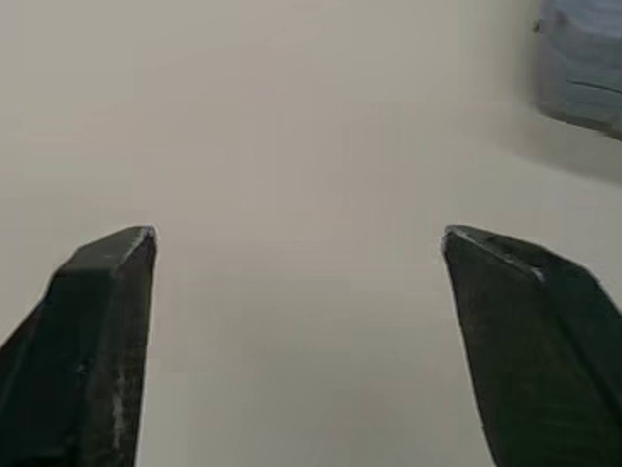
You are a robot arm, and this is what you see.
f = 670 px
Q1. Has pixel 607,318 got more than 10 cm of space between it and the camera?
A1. No.

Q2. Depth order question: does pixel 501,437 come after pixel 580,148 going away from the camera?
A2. No.

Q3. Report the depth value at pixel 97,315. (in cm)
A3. 6.8

